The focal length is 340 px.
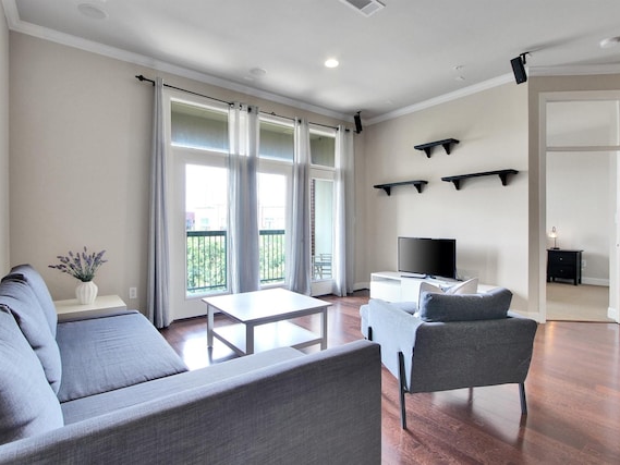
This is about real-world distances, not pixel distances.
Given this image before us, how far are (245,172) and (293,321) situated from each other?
191 centimetres

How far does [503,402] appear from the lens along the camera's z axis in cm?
218

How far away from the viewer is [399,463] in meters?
1.65

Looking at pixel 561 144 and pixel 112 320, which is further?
pixel 561 144

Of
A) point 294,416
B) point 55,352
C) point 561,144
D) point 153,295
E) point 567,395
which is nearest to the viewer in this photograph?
point 294,416

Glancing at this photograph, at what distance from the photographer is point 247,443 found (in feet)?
3.16

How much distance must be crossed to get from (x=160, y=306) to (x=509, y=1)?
4.18m

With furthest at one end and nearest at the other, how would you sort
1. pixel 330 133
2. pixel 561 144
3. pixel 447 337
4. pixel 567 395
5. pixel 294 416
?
pixel 561 144
pixel 330 133
pixel 567 395
pixel 447 337
pixel 294 416

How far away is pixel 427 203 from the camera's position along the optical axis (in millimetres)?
4960

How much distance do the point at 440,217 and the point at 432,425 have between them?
3.33 meters

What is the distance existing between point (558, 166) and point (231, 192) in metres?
6.44

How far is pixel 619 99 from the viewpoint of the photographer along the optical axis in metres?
3.82

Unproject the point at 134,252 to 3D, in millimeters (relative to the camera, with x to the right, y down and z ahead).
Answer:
(-1854, 207, 3614)

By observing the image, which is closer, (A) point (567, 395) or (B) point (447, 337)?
(B) point (447, 337)

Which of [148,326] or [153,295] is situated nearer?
[148,326]

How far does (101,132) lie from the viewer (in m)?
3.42

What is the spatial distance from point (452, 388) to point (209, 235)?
3202mm

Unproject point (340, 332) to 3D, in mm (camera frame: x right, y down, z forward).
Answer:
(320, 1054, 3602)

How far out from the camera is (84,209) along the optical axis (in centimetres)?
333

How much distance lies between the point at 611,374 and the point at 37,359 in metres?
3.59

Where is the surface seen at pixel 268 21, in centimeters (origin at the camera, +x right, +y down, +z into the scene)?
(-36, -182, 294)

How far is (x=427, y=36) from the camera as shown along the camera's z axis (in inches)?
125

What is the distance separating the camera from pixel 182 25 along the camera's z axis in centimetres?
300
